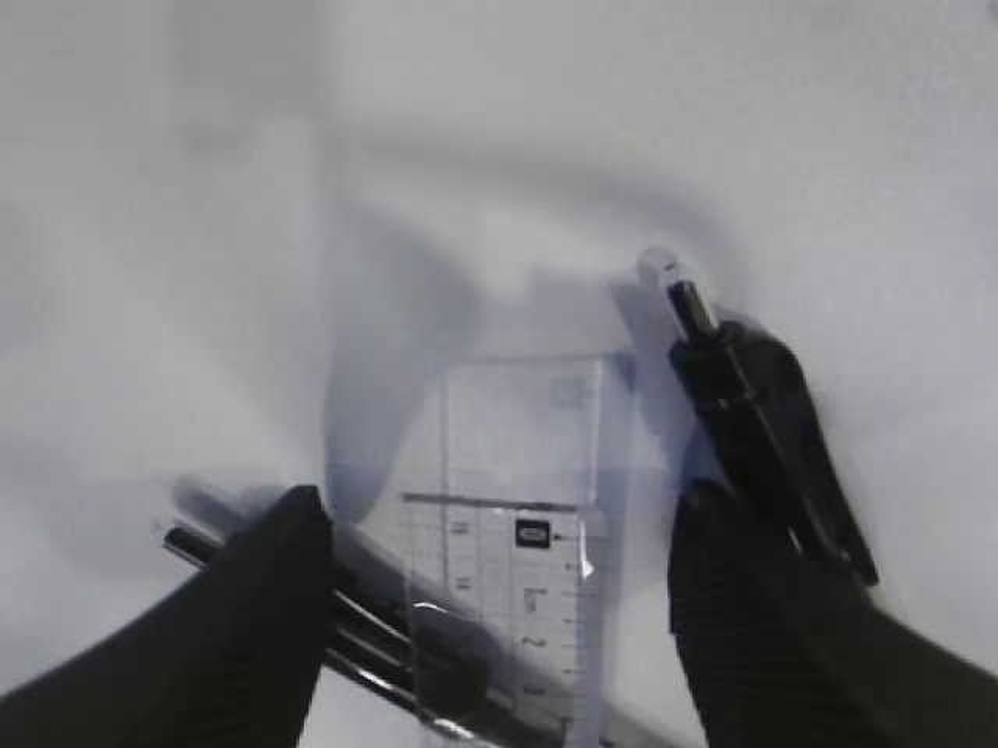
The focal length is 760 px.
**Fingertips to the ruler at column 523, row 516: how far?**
About 1.5 cm.

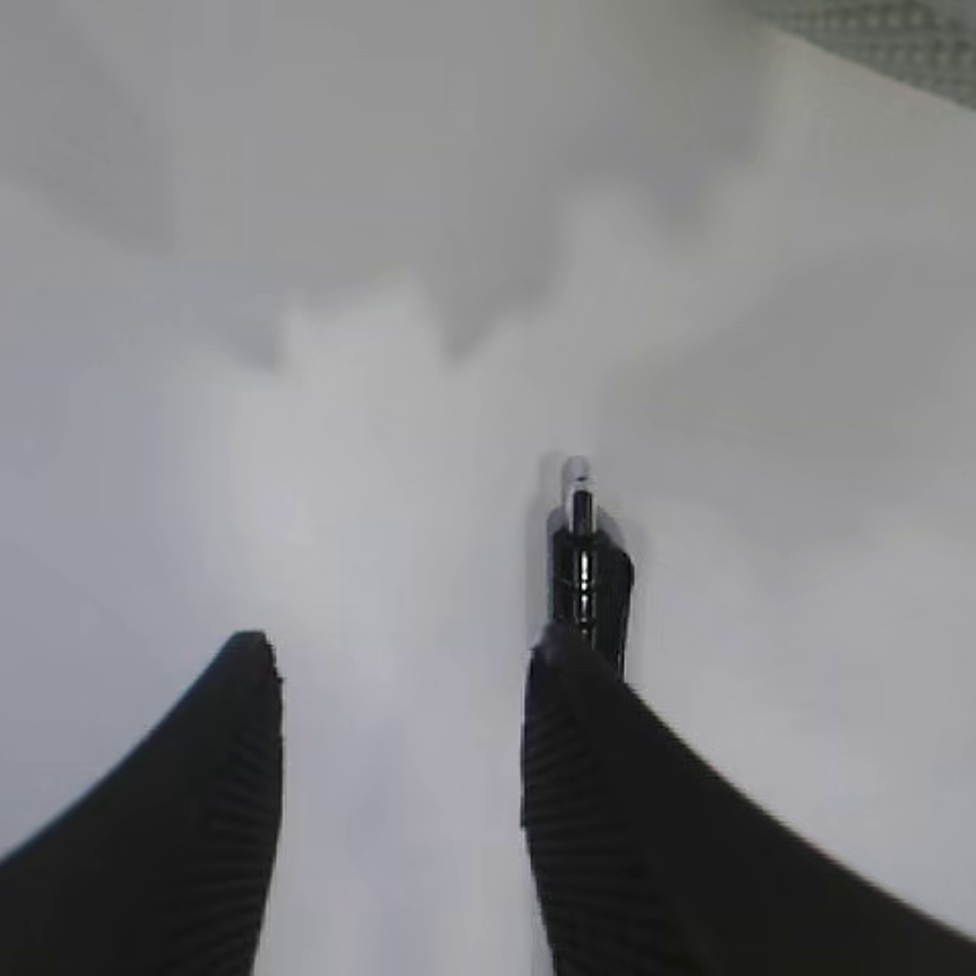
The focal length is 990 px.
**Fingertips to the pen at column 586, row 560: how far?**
About 8.0 cm.

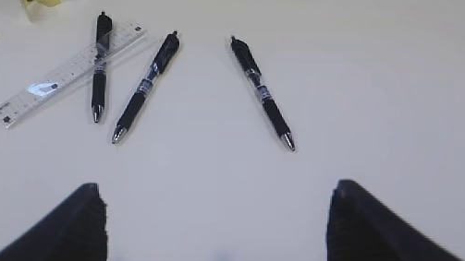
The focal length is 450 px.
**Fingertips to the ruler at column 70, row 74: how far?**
About 34.5 cm.

